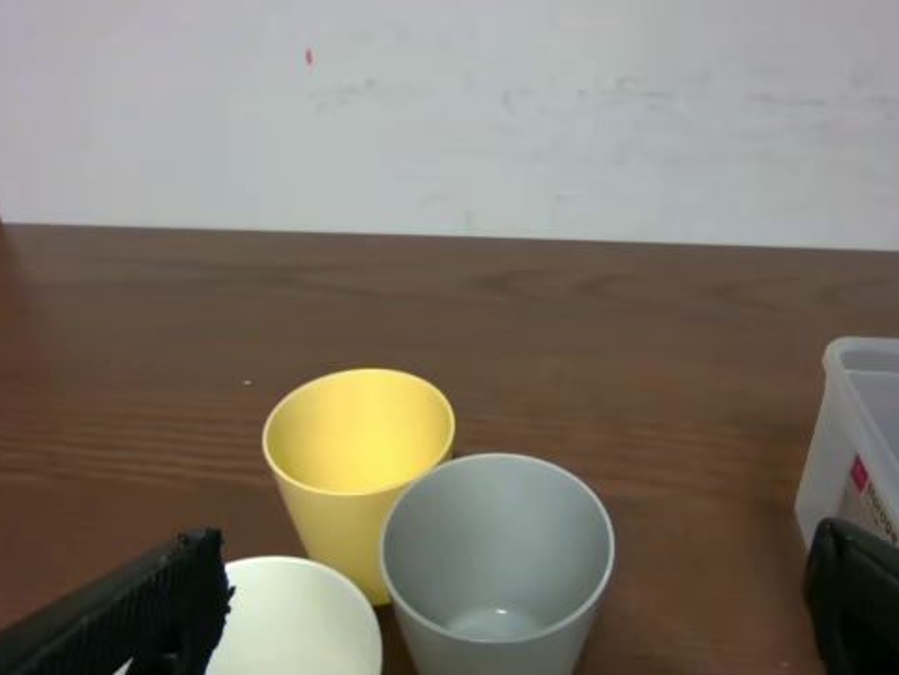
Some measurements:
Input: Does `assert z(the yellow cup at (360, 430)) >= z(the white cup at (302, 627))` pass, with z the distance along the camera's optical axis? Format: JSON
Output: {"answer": "yes"}
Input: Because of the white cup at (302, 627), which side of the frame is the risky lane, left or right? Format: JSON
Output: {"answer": "left"}
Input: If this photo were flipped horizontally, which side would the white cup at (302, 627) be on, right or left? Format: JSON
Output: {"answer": "right"}
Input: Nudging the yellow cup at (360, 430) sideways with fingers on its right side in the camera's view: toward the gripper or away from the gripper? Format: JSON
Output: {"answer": "away from the gripper"}
